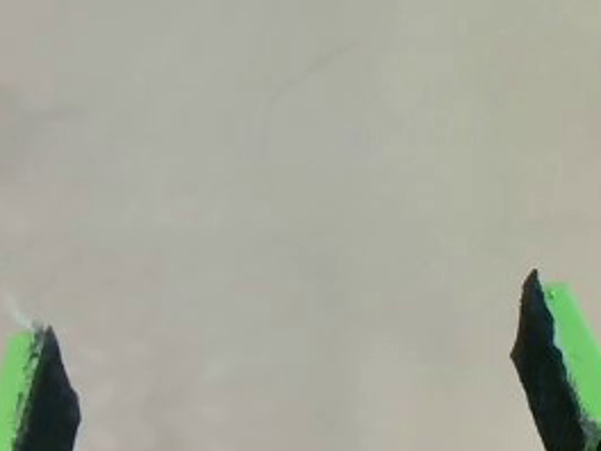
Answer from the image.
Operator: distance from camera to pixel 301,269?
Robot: 30.3 cm.
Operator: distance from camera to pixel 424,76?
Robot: 29.4 cm.
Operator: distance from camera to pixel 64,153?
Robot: 28.9 cm.
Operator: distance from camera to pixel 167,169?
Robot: 29.3 cm.
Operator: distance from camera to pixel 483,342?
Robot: 31.5 cm.
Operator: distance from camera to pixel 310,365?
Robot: 31.1 cm.
